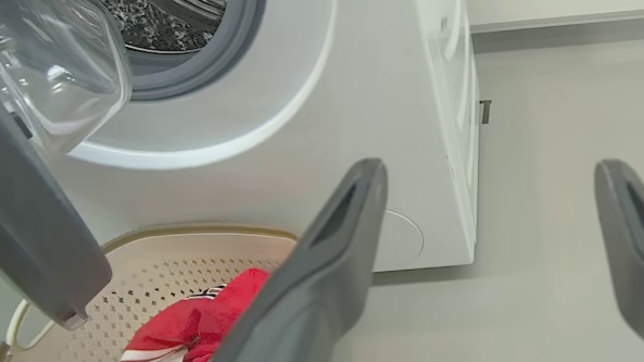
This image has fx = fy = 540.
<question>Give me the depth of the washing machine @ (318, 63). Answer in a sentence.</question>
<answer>The washing machine @ (318, 63) lies at roughly 553 mm from the camera.</answer>
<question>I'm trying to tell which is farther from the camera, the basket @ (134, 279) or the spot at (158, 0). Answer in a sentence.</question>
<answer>Looking at the basket @ (134, 279) and the spot at (158, 0), the one further back is the basket @ (134, 279).</answer>
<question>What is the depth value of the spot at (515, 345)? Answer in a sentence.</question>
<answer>In camera coordinates, the spot at (515, 345) has a depth of 599 mm.</answer>
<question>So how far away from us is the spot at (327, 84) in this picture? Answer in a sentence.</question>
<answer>In this image, the depth of the spot at (327, 84) is roughly 556 mm.</answer>
